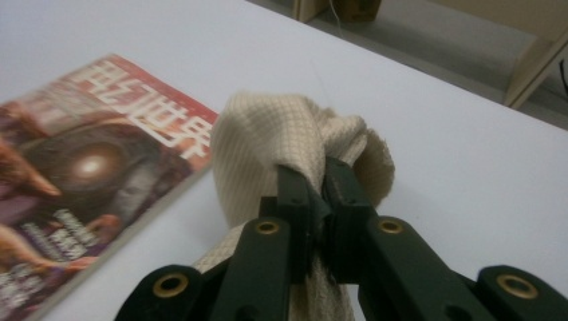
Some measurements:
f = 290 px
**Is point (432, 225) more distant from the camera than 13 centimeters? True or false?**
True.

**What's the 3D distance point (113, 240) to point (525, 133) (cm)? Leave out the unit.**
37.1

**What depth would a depth sensor at the camera report for point (235, 62) (cm)? Leave out the unit.**
32.4

**What's the spatial distance between point (235, 62) and point (119, 282) (cm)? Leave out the unit.**
24.1

**Say whether point (308, 14) sits closer to the lens than point (525, 133) does. True or false?**
False.

**Tell me the distance from the viewpoint to point (113, 240). In cm, please. Leave out the unit.**
18.4

**checking depth order, point (465, 252) or point (119, 282) nearer the camera?**
point (119, 282)

**How far is point (308, 14) located from point (465, 252) (cm)? Leave out the unit.**
165.6

